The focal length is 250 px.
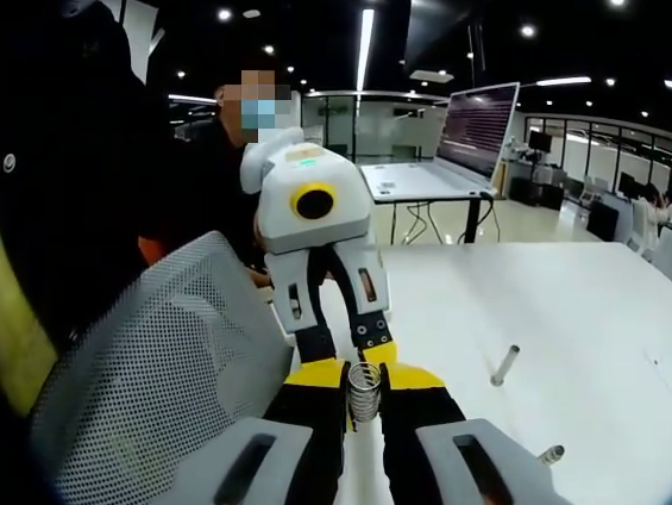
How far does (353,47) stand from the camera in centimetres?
355.6

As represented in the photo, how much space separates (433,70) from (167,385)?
19.480 feet

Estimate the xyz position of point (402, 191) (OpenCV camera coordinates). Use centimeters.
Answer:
(12.7, -11.9, 46.2)

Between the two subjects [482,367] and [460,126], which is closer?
[482,367]

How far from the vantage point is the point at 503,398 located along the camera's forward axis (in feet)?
0.65

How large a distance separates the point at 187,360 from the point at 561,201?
5.71m

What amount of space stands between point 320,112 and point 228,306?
6.60 metres

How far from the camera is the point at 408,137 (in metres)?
5.50

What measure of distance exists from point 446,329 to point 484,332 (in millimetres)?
58

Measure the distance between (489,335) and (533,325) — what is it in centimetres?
8.9

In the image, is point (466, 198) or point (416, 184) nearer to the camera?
point (466, 198)

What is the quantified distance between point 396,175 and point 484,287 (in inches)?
13.52

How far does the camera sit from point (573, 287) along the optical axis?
34.5cm

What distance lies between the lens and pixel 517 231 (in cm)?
262.6

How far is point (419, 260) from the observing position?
0.49 meters

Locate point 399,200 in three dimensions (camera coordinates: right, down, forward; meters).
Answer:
(0.116, -0.097, 0.450)

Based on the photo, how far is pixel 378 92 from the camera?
205.91 inches

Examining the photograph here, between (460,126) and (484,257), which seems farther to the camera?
(460,126)

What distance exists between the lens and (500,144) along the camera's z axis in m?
0.39

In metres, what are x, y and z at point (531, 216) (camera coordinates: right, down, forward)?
(3.191, -0.610, 3.205)

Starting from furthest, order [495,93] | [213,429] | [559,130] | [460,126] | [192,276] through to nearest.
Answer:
[559,130], [460,126], [495,93], [192,276], [213,429]

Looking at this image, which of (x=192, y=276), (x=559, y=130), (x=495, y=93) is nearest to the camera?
(x=192, y=276)

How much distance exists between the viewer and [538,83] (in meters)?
2.77
